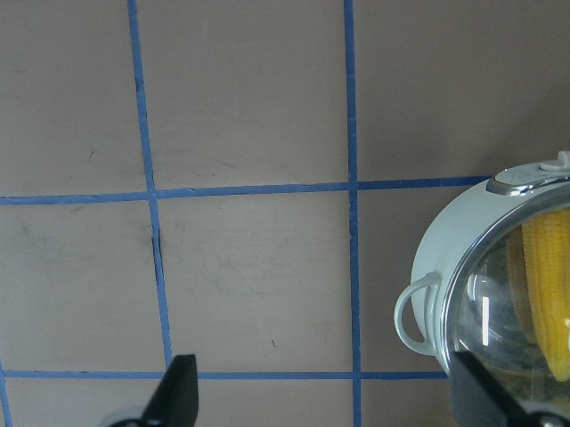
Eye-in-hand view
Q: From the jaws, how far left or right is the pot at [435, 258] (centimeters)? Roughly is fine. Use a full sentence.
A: Compared with the fingertips, the pot at [435, 258] sits off to the side by 13cm right.
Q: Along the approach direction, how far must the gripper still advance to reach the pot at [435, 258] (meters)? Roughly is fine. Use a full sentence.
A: Looking down the gripper's axis, the fingertips are behind the pot at [435, 258] by 0.23m.
